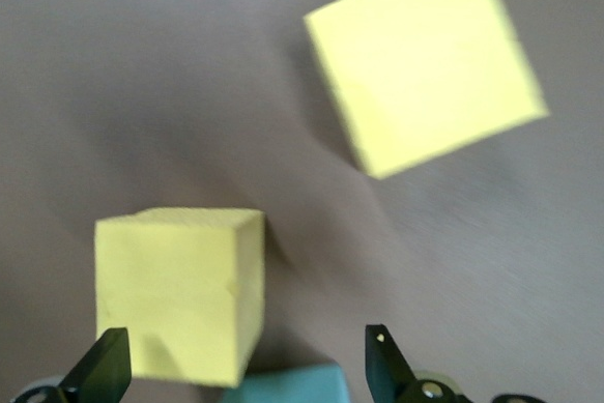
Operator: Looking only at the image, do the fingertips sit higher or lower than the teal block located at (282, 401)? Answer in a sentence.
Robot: In the image, the fingertips appear higher than the teal block located at (282, 401).
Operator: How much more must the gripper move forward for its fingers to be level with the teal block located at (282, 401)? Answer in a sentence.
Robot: To be level with the teal block located at (282, 401), the gripper must still advance 1.6 centimetres.
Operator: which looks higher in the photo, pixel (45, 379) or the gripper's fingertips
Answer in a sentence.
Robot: In the photo, the gripper's fingertips appear higher than pixel (45, 379).
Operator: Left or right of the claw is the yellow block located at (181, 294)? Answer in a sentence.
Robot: Horizontally, the yellow block located at (181, 294) is offset from the gripper to the left.
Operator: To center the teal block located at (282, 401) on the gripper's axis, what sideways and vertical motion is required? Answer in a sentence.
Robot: In the wrist camera view, aligning the jaws with the teal block located at (282, 401) takes a move of 1.4 centimetres to the right and 4.2 centimetres down.
